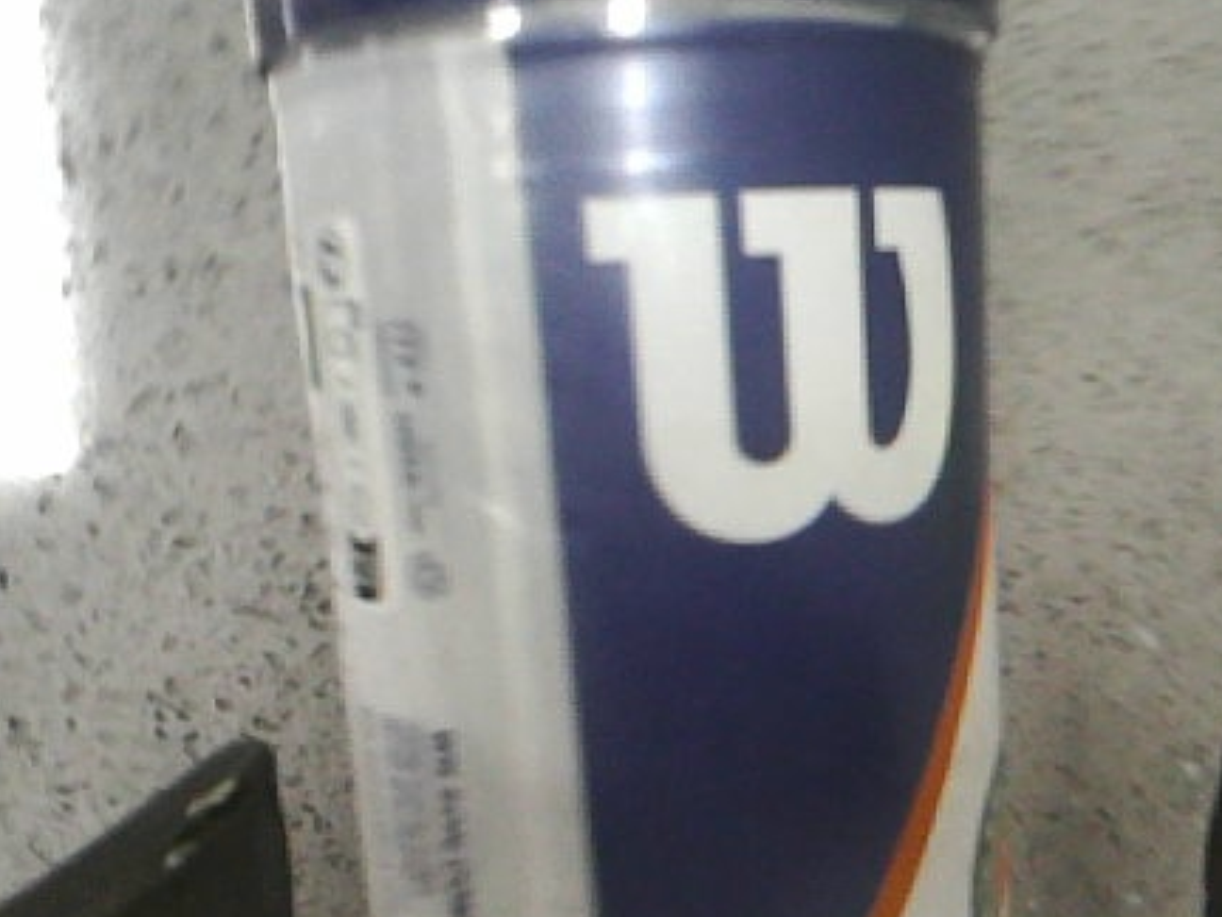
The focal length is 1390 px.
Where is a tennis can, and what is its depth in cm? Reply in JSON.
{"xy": [632, 142], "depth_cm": 8.7}
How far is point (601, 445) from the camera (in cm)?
9.0
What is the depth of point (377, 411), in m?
0.093
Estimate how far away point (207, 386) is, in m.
0.177
